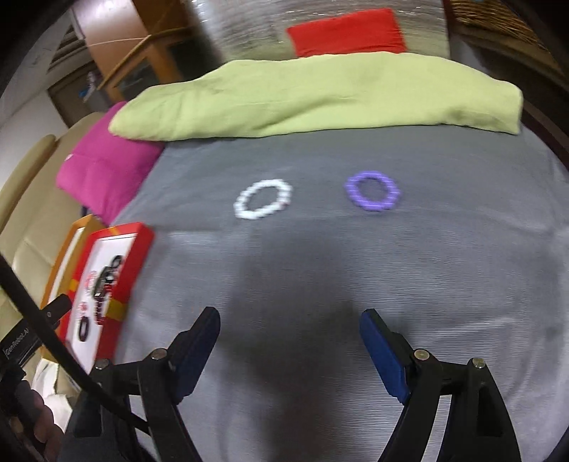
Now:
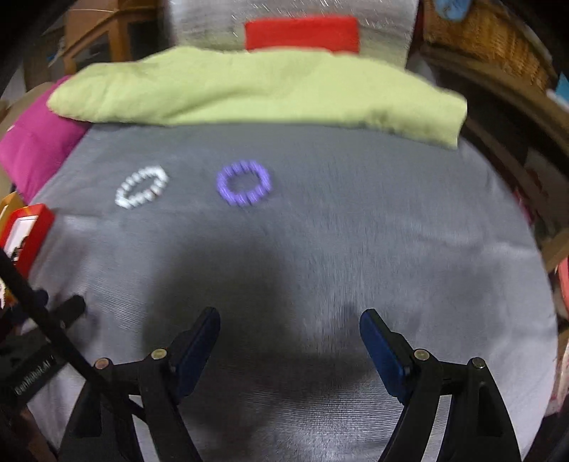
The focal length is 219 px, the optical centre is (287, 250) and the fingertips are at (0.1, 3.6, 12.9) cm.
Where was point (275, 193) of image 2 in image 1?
[404, 197]
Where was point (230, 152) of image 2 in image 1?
[342, 159]
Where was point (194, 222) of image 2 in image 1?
[339, 228]
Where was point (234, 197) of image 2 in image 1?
[370, 203]
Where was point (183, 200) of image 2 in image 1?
[316, 208]
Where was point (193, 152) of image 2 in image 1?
[305, 161]
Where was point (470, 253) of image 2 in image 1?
[546, 237]
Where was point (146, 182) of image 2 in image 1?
[264, 193]
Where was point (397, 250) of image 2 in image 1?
[498, 240]
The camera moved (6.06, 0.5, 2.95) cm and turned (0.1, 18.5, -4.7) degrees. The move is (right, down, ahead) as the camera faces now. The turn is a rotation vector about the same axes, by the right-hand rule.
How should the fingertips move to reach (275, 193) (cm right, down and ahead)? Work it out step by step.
Match in image 1: (404, 197)
Lens distortion: too large to triangulate
Estimated depth ≈ 18.7 cm
Right of the camera ≈ -1.1 cm
Down from the camera ≈ -5.0 cm
From the fingertips = (right, down, depth) − fingertips = (-1.1, -5.0, 18.7) − (0.1, 3.6, 12.9) = (-1.2, -8.6, 5.8) cm
Between the fingers? no
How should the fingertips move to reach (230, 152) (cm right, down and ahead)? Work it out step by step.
Match in image 1: (342, 159)
Lens distortion: too large to triangulate
Estimated depth ≈ 22.8 cm
Right of the camera ≈ -6.6 cm
Down from the camera ≈ -11.3 cm
From the fingertips = (right, down, depth) − fingertips = (-6.6, -11.3, 22.8) − (0.1, 3.6, 12.9) = (-6.7, -14.9, 9.9) cm
Between the fingers? no
